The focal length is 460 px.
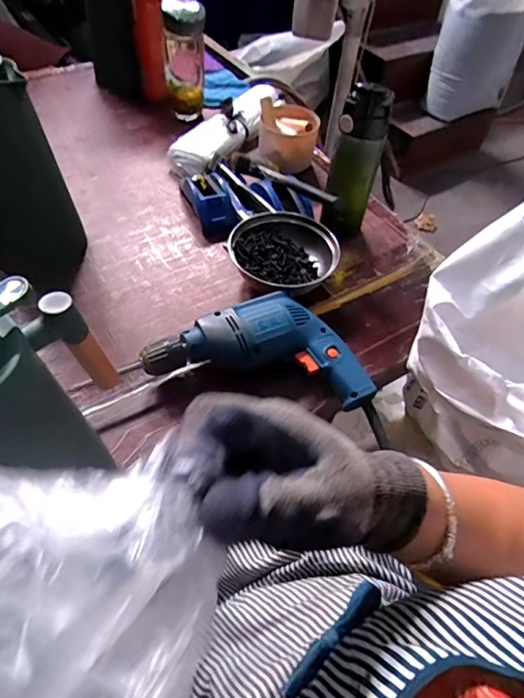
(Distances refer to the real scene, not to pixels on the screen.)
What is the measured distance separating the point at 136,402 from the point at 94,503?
1.268 feet

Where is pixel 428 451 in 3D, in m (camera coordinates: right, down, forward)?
(0.261, 0.160, 0.714)

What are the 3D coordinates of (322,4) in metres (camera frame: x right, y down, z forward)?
(0.137, -0.784, 1.036)

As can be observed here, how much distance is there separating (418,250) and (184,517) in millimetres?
689

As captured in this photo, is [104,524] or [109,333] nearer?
[104,524]

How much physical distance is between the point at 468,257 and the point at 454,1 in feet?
7.531

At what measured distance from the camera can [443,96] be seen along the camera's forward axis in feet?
6.877

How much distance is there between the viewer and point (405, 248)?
75.1 cm

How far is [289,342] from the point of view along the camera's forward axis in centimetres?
54.9

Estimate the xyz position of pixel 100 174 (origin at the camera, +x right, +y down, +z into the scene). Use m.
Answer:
(-0.287, -0.311, 0.812)

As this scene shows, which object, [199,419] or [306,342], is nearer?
[199,419]

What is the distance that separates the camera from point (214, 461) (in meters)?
0.180

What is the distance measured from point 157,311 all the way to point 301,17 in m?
0.887

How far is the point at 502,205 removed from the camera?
2.006 m

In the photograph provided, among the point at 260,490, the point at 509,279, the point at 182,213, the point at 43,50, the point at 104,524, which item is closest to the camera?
the point at 104,524

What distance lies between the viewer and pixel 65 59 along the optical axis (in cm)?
141.9

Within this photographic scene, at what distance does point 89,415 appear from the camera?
1.716 feet

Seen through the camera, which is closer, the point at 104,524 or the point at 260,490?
the point at 104,524

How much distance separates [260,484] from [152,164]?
0.808 meters

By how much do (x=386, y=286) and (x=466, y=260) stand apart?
22.2 centimetres

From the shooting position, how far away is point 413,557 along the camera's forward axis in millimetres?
284

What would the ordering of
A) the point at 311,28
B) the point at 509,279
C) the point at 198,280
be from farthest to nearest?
the point at 311,28 > the point at 198,280 > the point at 509,279

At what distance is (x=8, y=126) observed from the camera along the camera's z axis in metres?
0.526
